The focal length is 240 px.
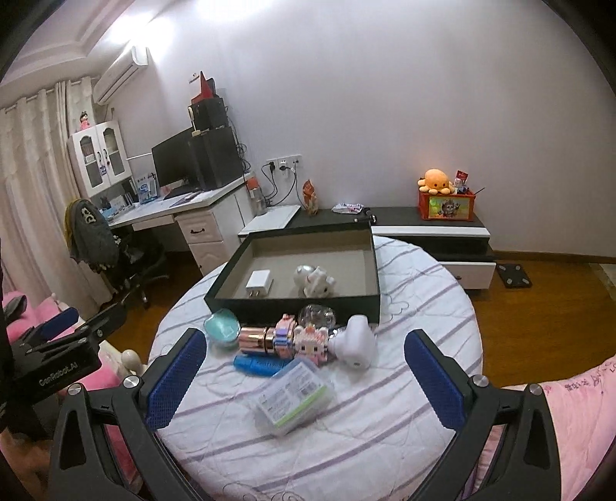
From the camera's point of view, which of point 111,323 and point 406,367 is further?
point 406,367

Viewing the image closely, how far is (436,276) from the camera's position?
380mm

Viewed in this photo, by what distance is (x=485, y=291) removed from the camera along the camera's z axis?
114.8 centimetres

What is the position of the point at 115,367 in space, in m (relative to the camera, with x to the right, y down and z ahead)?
(-0.573, 0.313, 0.502)

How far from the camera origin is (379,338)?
0.31 meters

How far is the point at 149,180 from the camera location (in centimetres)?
184.9

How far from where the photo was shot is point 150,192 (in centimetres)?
188.7

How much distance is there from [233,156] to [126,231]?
3.677 ft

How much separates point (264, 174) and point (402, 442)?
164.3 centimetres

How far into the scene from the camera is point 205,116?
1.14m

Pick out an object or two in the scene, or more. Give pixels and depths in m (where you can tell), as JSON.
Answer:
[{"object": "rose-gold cylinder", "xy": [252, 338], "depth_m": 0.305}, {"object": "pink quilt", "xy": [577, 404]}, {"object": "white figurine", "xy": [314, 281], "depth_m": 0.374}, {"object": "low cabinet", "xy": [427, 231], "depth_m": 1.113}, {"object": "clear packet", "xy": [294, 398]}, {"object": "white charger", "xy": [259, 282], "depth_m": 0.433}]

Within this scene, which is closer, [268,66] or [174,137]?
[268,66]

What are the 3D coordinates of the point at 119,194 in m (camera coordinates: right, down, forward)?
(-1.979, -0.745, 1.903)

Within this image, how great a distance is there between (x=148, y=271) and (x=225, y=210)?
113.8cm

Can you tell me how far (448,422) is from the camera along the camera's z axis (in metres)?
0.06

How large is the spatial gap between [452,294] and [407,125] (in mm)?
1234

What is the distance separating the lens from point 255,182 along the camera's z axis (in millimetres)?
1496

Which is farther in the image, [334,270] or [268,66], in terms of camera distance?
[268,66]
